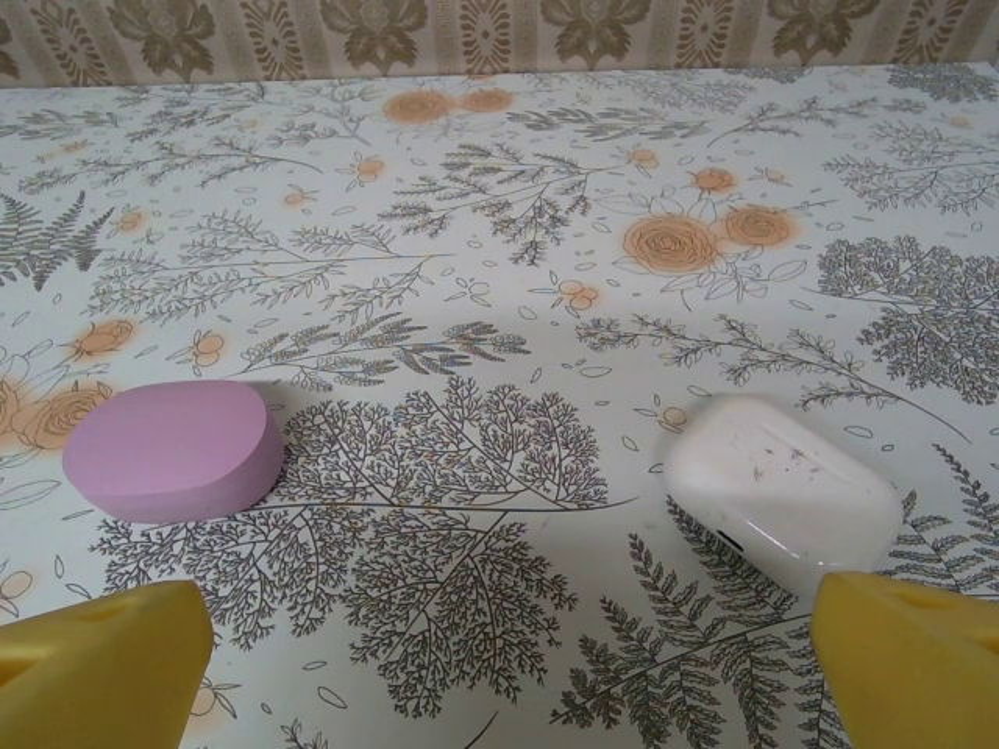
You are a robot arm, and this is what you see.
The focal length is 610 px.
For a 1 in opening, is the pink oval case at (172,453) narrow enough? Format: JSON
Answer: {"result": false}
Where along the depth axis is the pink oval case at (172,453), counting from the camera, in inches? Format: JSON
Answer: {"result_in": 6.8}
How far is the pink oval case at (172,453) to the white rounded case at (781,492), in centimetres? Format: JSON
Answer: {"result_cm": 17.1}
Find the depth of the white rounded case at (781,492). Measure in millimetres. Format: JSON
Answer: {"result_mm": 164}
